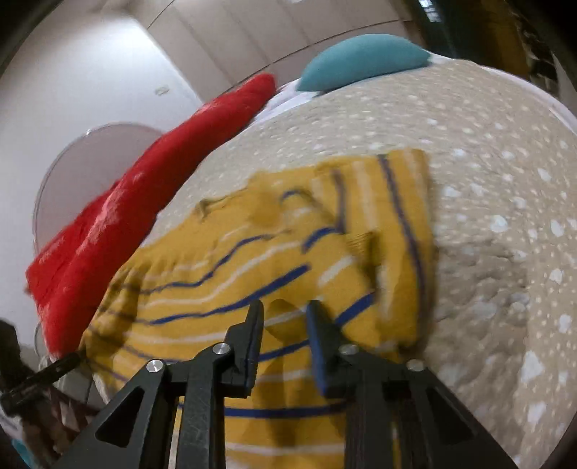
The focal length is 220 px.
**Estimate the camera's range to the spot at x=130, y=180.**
Its depth is about 49.2 centimeters.

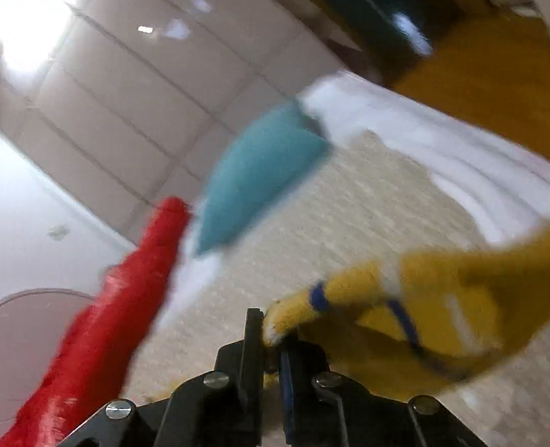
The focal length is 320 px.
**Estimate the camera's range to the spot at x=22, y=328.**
Its depth is about 126.6 centimeters.

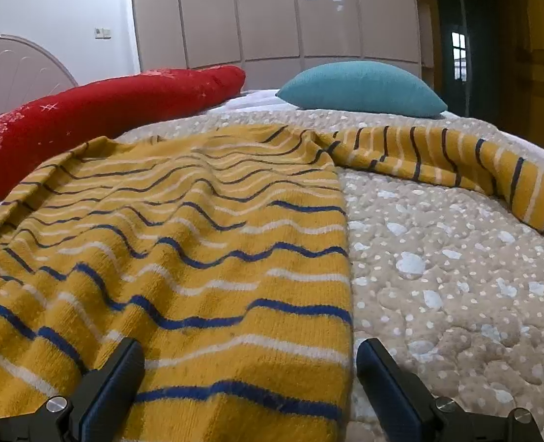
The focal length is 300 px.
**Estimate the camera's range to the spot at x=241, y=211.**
Its depth is about 20.8 centimeters.

